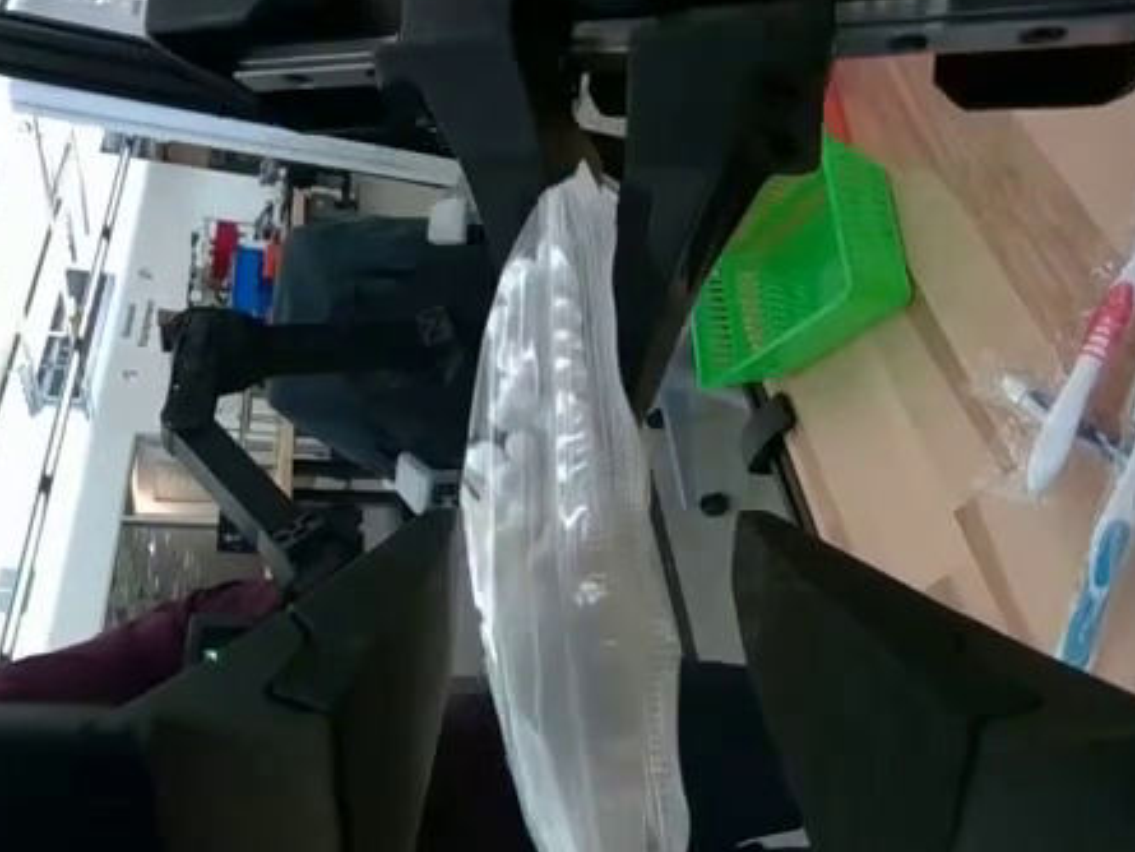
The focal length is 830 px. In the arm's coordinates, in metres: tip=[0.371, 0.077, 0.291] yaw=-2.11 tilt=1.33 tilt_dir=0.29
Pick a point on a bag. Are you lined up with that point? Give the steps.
Bag: pixel (572, 424)
Going straight down, the gripper lands at: (598, 542)
Error right in the picture ≈ -0.002 m
Error up in the picture ≈ 0.016 m
Picture right, in the arm's axes = (cos(yaw), sin(yaw)) = (cos(-2.11), sin(-2.11)) = (-0.513, -0.858)
Picture up, in the arm's axes = (-sin(yaw), cos(yaw)) = (0.858, -0.513)
Move = error right × picture right + error up × picture up = -0.002 × (-0.513, -0.858) + 0.016 × (0.858, -0.513) = (0.015, -0.006) m
Target = tip + move = (0.371, 0.077) + (0.015, -0.006) = (0.386, 0.071) m
Distance to move = √(0.015² + (-0.006)²) = 0.016 m
Lined up (within 0.02 m)? 0.016 < 0.02, so yes
